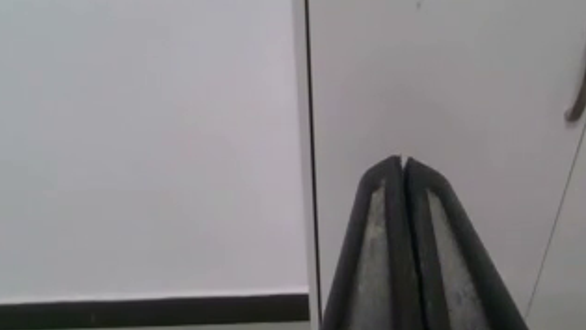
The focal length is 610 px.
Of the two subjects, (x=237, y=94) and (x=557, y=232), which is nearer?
(x=557, y=232)

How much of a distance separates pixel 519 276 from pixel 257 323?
0.496 metres

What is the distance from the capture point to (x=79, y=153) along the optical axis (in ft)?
2.492

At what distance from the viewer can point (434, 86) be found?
416 mm

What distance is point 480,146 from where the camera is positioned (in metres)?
0.448

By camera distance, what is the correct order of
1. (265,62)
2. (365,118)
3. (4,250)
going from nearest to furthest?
(365,118), (265,62), (4,250)

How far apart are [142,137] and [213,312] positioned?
31.9 centimetres

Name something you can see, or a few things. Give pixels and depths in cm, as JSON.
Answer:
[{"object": "cabinet", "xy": [467, 123], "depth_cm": 43.6}]

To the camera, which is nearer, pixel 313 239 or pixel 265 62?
pixel 313 239

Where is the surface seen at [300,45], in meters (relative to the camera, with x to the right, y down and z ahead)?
(0.006, -0.075, 0.392)

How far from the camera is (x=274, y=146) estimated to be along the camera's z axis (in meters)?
0.745

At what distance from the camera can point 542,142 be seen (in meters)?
0.448

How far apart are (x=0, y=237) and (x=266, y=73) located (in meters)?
0.440

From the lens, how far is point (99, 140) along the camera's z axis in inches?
29.43

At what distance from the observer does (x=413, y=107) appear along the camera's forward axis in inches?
16.73

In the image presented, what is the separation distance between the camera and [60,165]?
770mm

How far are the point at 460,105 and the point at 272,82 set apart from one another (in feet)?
1.000

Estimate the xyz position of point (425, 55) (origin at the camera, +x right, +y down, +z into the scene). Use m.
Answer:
(0.087, -0.072, 0.400)
